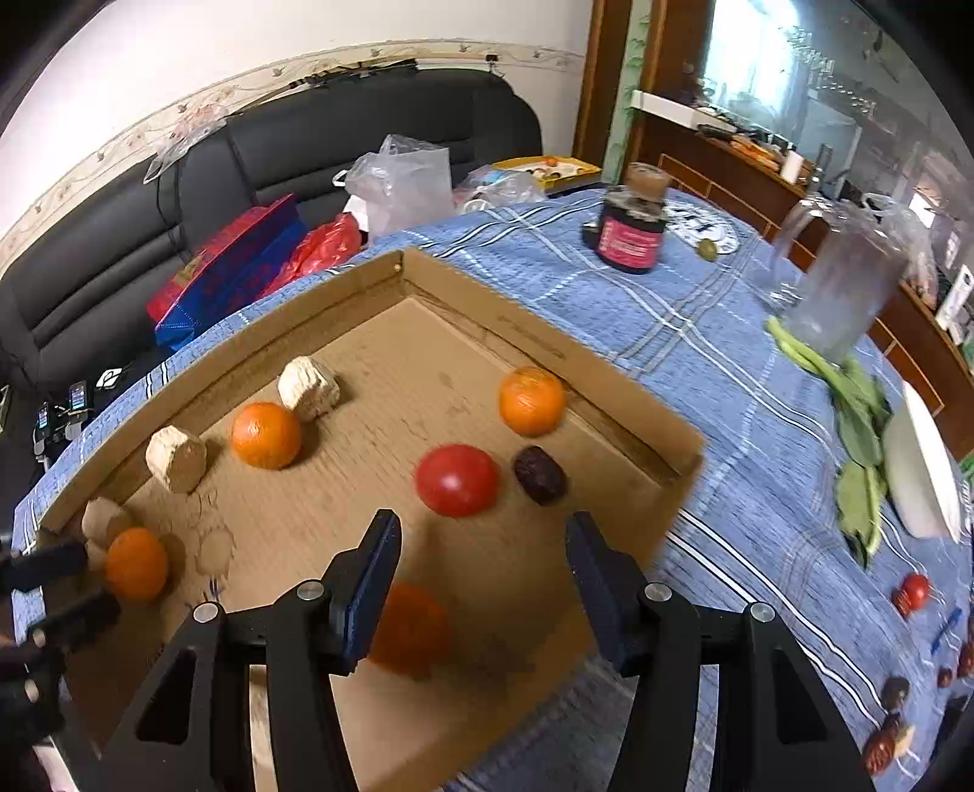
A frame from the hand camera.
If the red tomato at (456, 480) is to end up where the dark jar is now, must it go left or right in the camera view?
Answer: right
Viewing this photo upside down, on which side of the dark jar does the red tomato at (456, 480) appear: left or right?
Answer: right
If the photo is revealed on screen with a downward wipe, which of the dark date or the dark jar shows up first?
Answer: the dark jar
